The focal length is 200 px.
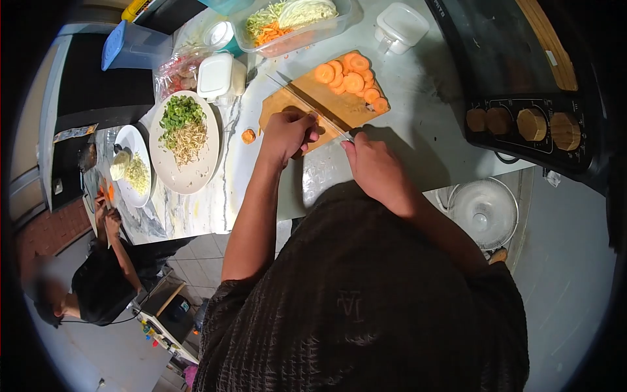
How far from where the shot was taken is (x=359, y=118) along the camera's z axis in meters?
0.333

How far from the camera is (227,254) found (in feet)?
0.965

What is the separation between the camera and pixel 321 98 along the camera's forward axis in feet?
1.066

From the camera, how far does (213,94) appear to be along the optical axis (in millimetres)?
283

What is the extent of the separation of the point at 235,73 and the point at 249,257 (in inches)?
13.98

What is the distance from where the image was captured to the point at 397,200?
0.880 ft

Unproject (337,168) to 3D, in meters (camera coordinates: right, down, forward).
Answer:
(0.040, -0.066, 0.387)

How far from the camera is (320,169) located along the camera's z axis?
392mm

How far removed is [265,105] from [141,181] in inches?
17.84

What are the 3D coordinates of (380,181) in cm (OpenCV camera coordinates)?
(9.1, -2.9, 27.7)

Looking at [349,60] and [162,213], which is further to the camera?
[162,213]

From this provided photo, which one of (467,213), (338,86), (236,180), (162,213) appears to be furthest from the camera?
(467,213)

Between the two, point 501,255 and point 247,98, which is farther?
point 501,255

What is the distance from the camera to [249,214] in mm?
289

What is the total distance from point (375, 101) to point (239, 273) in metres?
0.364

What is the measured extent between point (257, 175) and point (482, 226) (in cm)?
120.9

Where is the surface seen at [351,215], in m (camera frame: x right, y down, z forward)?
(0.053, 0.019, 0.298)

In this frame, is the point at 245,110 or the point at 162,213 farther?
the point at 162,213

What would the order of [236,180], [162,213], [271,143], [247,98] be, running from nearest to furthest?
[271,143] → [247,98] → [236,180] → [162,213]

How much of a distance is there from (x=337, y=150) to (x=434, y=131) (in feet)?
0.666

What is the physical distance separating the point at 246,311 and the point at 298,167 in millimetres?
277

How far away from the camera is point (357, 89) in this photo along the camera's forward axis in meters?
0.299

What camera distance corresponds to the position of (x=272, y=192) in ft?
0.983
